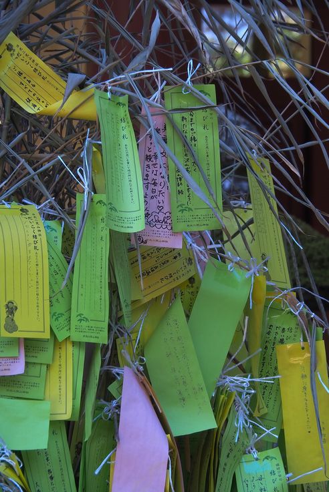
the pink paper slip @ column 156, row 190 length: 0.173 meters
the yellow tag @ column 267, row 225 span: 0.177 meters
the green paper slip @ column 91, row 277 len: 0.174 meters
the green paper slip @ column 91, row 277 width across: 0.040 meters
